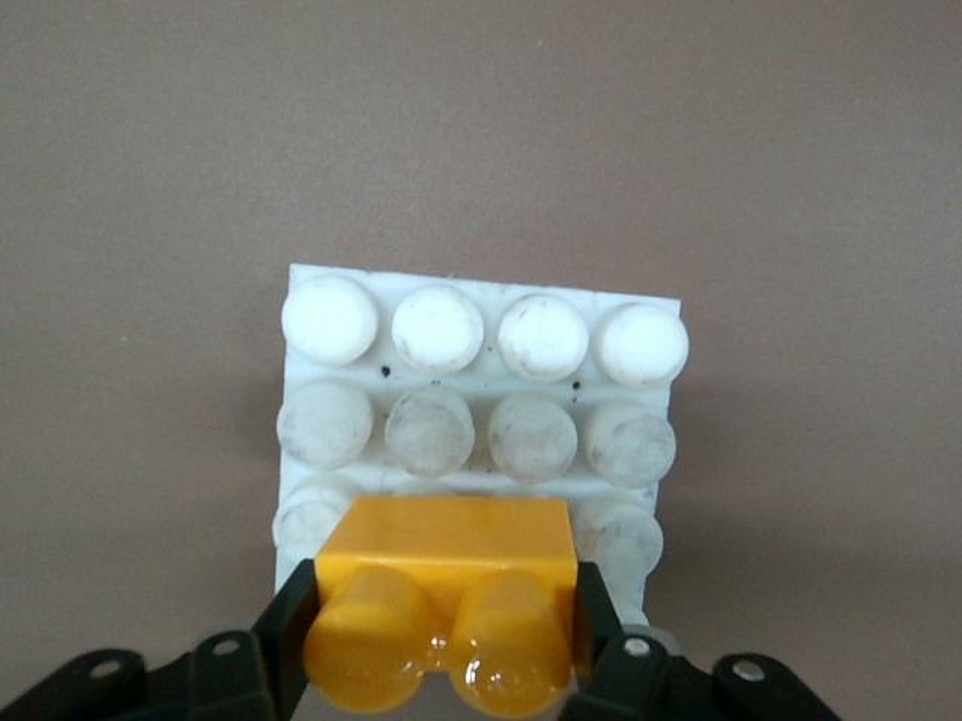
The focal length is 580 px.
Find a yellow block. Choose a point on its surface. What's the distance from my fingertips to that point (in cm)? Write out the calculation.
Where the fingertips would meet: pixel (449, 587), depth ≈ 16.4 cm
Yellow block: pixel (453, 585), depth ≈ 13.7 cm
Ahead = object depth - fingertip depth = 13.7 - 16.4 = -2.7 cm
Right of the fingertips ≈ 0.3 cm
Down from the fingertips ≈ -1.1 cm
Distance = sqrt(ahead^2 + right^2 + down^2) = sqrt((-2.7)^2 + 0.3^2 + (-1.1)^2) = 2.9 cm
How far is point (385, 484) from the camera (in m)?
0.19
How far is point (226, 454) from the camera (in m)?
0.20
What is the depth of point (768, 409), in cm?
21.0
